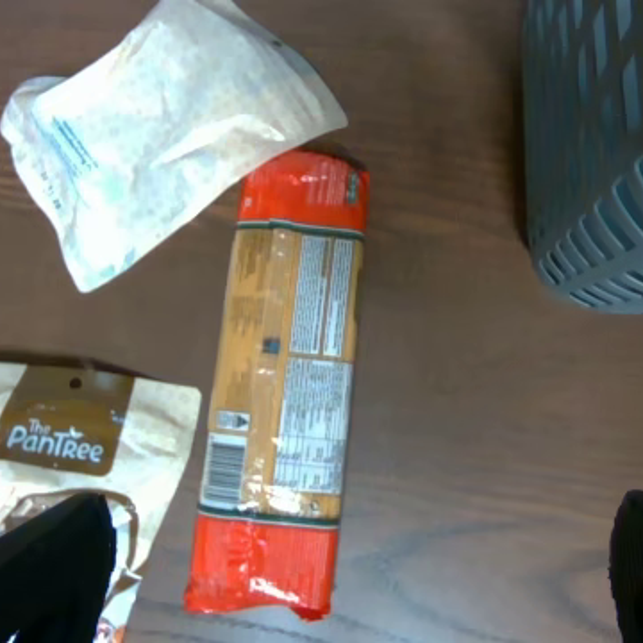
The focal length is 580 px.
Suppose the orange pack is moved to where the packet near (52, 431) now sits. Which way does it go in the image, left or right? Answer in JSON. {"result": "left"}
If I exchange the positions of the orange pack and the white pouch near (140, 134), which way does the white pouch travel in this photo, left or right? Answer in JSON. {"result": "right"}
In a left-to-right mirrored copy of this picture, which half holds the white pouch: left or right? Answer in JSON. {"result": "right"}
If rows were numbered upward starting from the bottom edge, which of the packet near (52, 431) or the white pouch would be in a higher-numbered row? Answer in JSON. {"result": "the white pouch"}
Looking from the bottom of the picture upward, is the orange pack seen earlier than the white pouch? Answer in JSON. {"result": "yes"}
